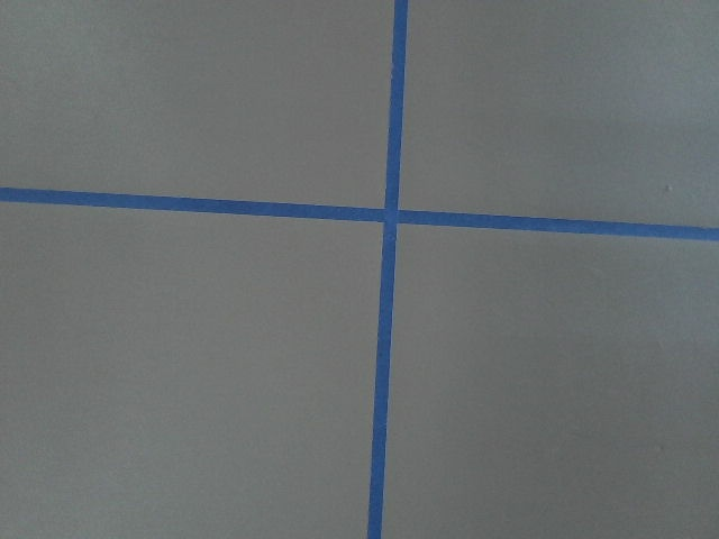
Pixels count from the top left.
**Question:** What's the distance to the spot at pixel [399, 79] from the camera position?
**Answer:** 38.8 cm

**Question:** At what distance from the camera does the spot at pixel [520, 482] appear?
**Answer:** 38.2 cm

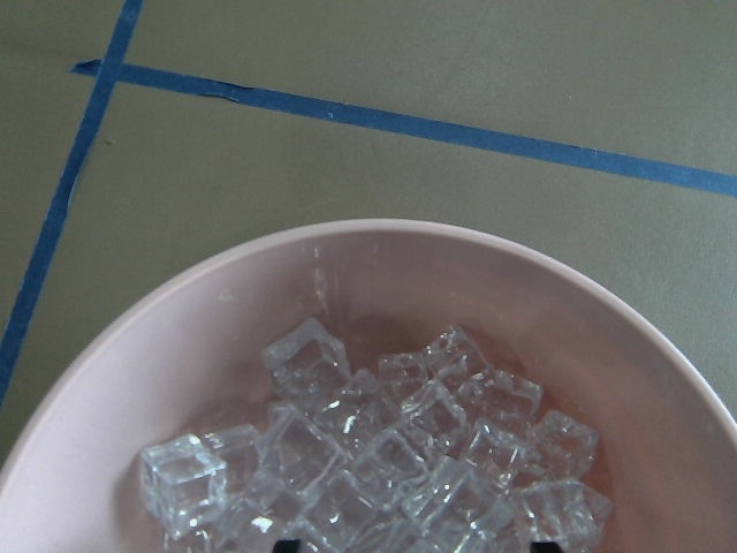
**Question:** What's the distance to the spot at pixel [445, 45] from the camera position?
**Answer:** 26.6 cm

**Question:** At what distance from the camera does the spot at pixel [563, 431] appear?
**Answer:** 18.4 cm

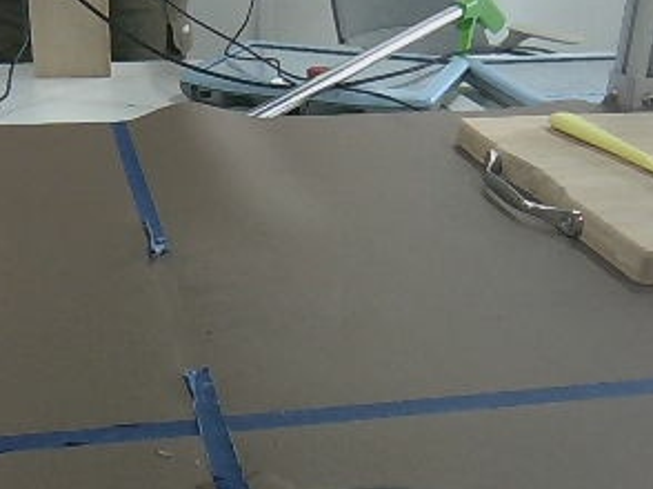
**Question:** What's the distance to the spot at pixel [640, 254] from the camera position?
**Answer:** 48.3 cm

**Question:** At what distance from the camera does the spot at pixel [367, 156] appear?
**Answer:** 65.7 cm

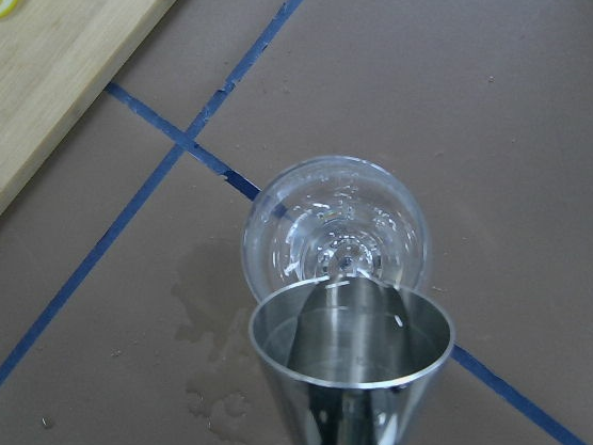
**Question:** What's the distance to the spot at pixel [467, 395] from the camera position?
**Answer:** 33.5 cm

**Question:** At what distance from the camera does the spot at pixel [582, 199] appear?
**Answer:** 34.2 cm

